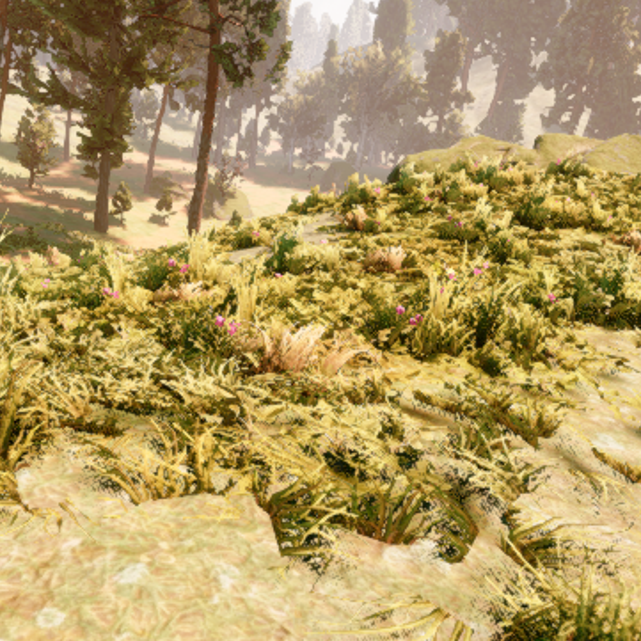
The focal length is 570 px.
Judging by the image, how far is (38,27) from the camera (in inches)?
1539

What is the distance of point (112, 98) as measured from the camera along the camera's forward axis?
37331 millimetres

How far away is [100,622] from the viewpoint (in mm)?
848

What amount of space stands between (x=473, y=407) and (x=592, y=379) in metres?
1.03

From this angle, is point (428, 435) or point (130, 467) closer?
point (130, 467)

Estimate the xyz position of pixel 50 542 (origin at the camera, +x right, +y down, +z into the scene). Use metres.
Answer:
(-0.49, 0.40, 1.01)

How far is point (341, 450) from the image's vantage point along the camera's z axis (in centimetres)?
168

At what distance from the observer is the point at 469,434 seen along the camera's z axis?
1.88 meters

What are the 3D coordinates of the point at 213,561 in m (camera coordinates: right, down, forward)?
(-0.20, 0.44, 1.07)

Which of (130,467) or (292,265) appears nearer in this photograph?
(130,467)

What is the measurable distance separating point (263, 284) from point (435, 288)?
1206 millimetres

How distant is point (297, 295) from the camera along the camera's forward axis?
3767 millimetres

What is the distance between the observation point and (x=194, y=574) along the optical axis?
1.02 meters

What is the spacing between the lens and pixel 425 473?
167 cm

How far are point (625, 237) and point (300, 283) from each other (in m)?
4.27

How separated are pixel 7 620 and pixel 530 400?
219cm

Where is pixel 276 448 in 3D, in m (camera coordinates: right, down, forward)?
(-0.12, 0.33, 1.50)

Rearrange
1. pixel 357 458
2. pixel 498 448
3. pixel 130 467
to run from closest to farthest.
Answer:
pixel 130 467, pixel 357 458, pixel 498 448

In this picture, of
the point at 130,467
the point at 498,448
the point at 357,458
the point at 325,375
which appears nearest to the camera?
the point at 130,467

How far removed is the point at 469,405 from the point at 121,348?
4.66ft

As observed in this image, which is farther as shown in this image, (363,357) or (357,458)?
(363,357)

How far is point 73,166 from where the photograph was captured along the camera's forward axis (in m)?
68.5

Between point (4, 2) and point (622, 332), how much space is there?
33.6 m
